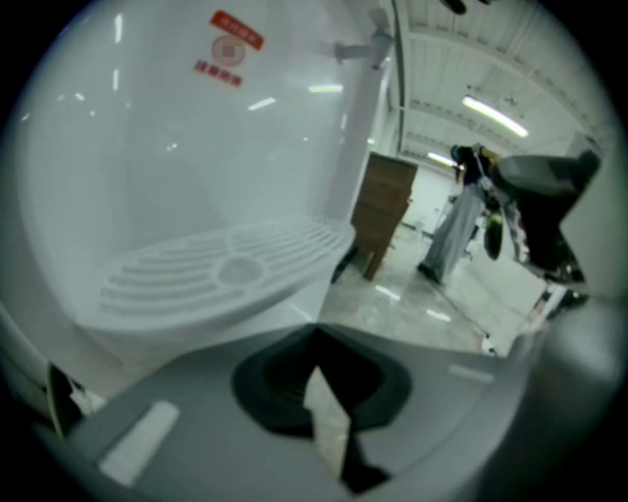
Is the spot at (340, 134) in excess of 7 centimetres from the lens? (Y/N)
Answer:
Y
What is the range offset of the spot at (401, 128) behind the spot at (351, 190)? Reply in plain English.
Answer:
The depth of the spot at (401, 128) minus the depth of the spot at (351, 190) comes out to 267.7 centimetres.
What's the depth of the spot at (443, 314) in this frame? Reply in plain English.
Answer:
The camera's distance to the spot at (443, 314) comes out to 78.4 centimetres.
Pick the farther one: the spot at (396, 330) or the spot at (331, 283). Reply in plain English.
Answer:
Of the spot at (396, 330) and the spot at (331, 283), the more remote from the camera is the spot at (331, 283).
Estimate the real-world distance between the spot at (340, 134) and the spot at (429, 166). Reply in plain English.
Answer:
The real-world distance between the spot at (340, 134) and the spot at (429, 166) is approximately 605.5 centimetres.
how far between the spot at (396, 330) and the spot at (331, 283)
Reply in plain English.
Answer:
The spot at (396, 330) and the spot at (331, 283) are 42.2 centimetres apart.
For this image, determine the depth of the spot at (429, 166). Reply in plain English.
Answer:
The spot at (429, 166) has a depth from the camera of 389.5 centimetres.
